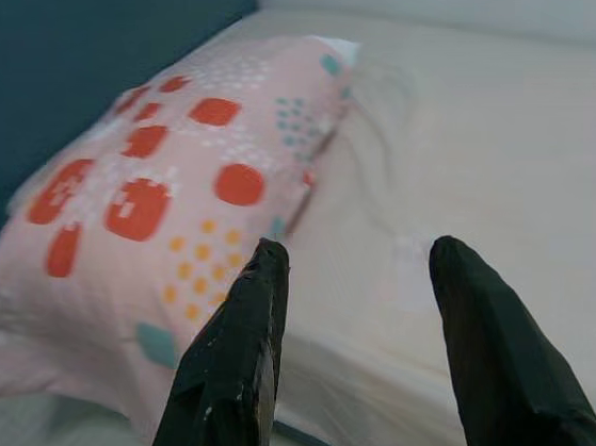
How far away does the surface at <319, 141> sit from the point where this was shot? Use millimetres. Answer in a sentence. The estimated depth of the surface at <319, 141> from the camera is 628 millimeters.
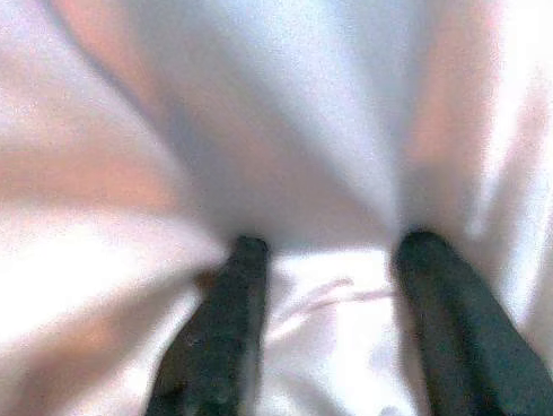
How far away does the surface at <176, 50> sit from the point where this was shot? Use millimetres. Answer in a sentence. The estimated depth of the surface at <176, 50> from the camera is 73 millimeters.
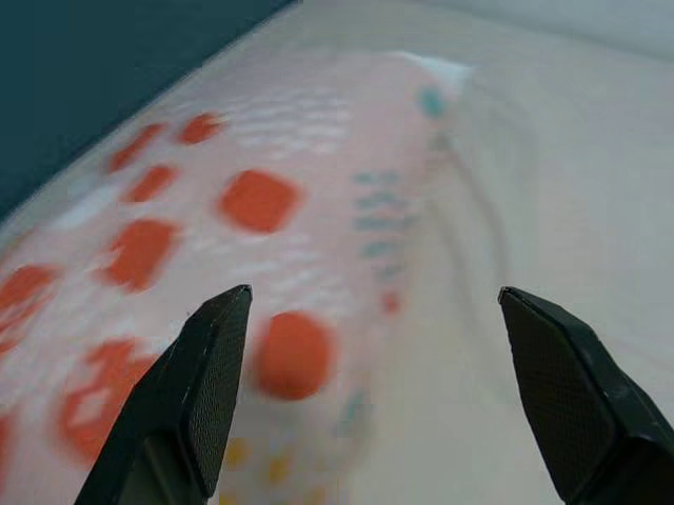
How far away does the surface at <413, 336> sit from the point where this was shot? Use millimetres. Answer in a sentence. The estimated depth of the surface at <413, 336> from the camera is 387 millimeters.
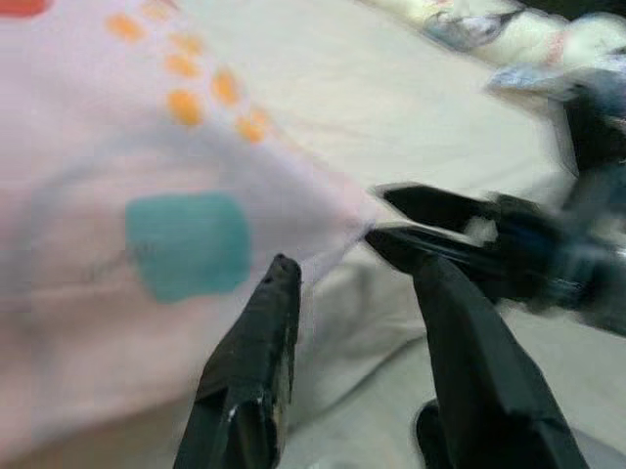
How far away does the surface at <210, 106> sit from the point where this was shot? Use millimetres. Answer in a sentence. The estimated depth of the surface at <210, 106> from the camera is 154 millimeters.
